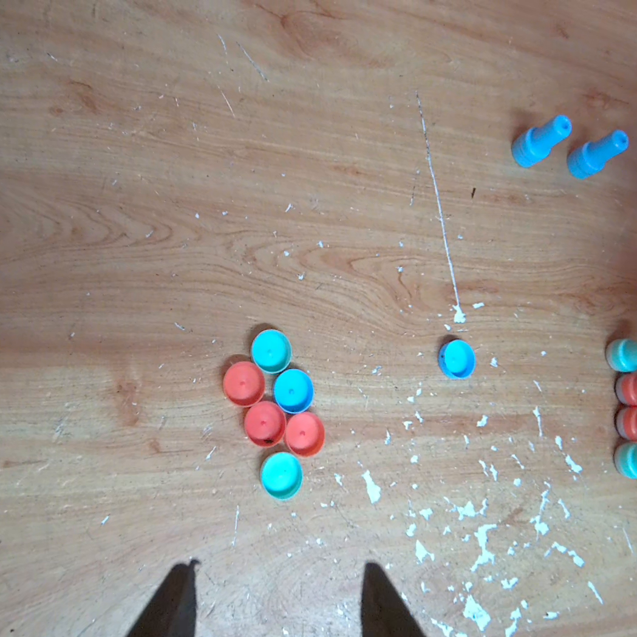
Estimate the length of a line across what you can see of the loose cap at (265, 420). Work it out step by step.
Actual size ≈ 2.7 cm
Opposite edges: (265, 401), (265, 446)
Size in the image = 446 - 401 = 45 px
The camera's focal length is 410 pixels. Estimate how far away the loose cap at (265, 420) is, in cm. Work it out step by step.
Distance from the camera = focal length * actual size / size in the image = 410 * 2.7 / 45 = 24.6 cm
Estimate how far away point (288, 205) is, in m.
0.288
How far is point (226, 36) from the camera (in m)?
0.294
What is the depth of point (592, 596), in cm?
30.7
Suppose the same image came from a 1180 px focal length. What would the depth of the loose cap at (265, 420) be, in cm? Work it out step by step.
Distance from the camera = focal length * actual size / size in the image = 1180 * 2.7 / 45 = 70.8 cm
